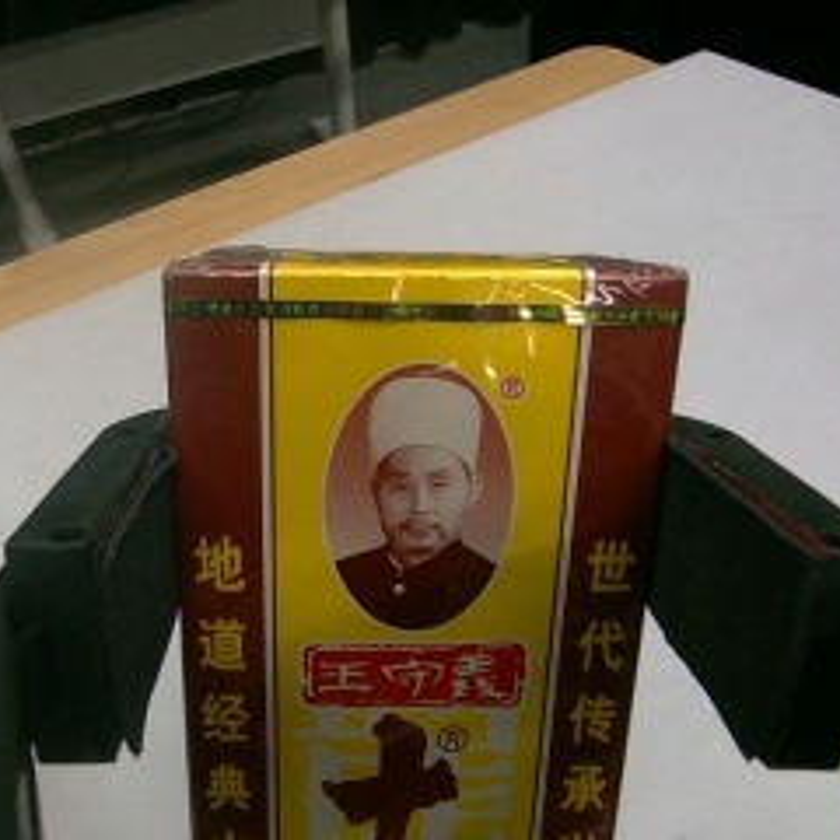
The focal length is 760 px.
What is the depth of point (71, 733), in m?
0.070
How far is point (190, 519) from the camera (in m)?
0.087
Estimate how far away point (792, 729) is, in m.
0.068
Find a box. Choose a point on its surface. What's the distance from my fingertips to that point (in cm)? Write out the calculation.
Where the fingertips would meet: pixel (401, 471), depth ≈ 11.4 cm
Box: pixel (421, 393), depth ≈ 8.3 cm
Forward = object depth - fingertip depth = 8.3 - 11.4 = -3.1 cm
Right of the fingertips ≈ 0.0 cm
Down from the fingertips ≈ -1.0 cm
Distance = √(forward² + right² + down²) = √((-3.1)² + 0.0² + (-1.0)²) = 3.3 cm
